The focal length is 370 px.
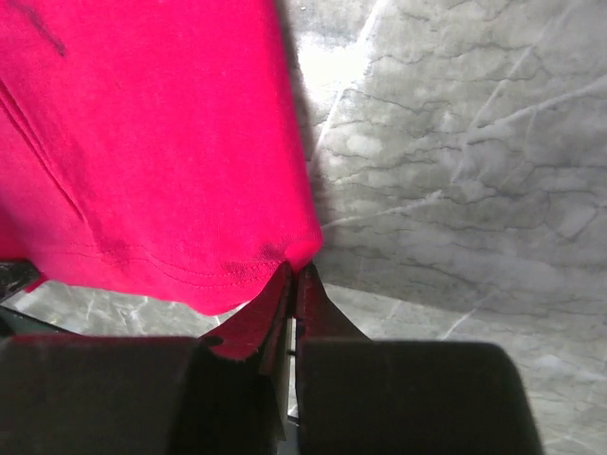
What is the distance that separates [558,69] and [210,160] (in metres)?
0.100

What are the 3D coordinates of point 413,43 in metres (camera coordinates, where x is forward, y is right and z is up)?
(0.088, 0.024, 0.043)

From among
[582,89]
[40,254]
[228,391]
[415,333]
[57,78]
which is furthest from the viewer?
[40,254]

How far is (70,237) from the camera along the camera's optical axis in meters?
0.189

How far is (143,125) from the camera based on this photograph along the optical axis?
0.417 feet

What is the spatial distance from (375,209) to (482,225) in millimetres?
33

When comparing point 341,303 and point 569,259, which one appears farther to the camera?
point 341,303

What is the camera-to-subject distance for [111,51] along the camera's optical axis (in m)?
0.114

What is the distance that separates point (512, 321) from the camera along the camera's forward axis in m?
0.130

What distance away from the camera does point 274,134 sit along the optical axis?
0.110m

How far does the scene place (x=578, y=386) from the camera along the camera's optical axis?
0.139 meters

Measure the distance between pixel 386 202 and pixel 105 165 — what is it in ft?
0.361

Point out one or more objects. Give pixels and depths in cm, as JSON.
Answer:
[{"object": "hem", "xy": [179, 275], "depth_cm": 17.1}]

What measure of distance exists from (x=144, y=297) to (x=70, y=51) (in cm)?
13.9

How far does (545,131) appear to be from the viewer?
3.53 inches

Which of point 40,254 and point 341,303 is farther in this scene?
point 40,254

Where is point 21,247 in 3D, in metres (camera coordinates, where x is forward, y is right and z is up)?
(0.217, -0.170, -0.013)

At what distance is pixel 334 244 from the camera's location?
13.7 centimetres
